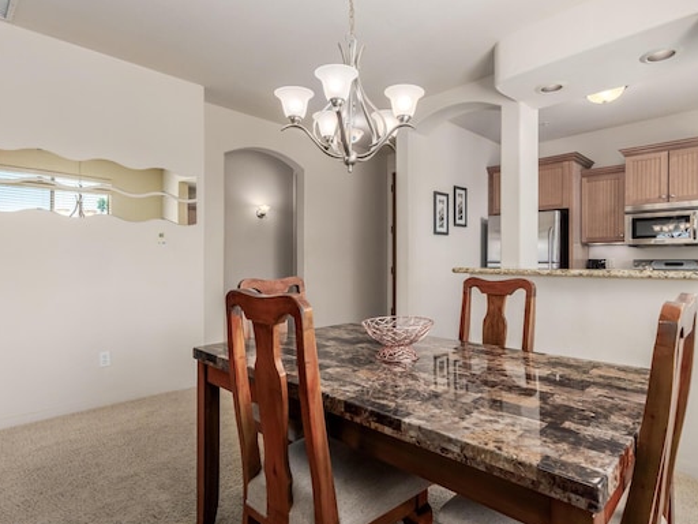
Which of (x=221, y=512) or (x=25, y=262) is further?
(x=25, y=262)

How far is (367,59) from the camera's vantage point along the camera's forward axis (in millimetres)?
3215

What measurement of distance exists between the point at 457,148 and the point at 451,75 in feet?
5.12

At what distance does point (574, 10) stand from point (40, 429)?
4.23 metres

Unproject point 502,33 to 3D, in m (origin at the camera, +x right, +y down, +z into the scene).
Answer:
(1.03, -1.52, 2.82)

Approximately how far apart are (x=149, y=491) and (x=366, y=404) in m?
1.55

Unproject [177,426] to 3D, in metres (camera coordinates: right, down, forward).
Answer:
(-1.13, 1.09, 2.85)

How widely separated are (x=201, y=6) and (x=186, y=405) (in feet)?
8.88

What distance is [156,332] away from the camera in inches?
139

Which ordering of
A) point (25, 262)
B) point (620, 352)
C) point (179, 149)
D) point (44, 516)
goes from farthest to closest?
point (179, 149) > point (25, 262) > point (620, 352) > point (44, 516)

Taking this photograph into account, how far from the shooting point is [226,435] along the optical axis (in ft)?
8.73

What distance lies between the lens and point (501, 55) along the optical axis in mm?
2906

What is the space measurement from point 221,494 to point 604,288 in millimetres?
2326

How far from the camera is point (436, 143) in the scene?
4573 mm

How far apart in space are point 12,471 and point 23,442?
0.40m

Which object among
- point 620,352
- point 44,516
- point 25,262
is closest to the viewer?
point 44,516

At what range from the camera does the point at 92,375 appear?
3.19m

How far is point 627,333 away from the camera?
2.33 m

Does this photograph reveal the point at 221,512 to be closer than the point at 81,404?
Yes

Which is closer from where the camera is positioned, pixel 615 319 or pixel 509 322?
pixel 615 319

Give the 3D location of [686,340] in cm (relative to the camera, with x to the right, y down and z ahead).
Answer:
(88, 20, 107)

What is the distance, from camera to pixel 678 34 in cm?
228

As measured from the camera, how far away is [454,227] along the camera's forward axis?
4854 mm
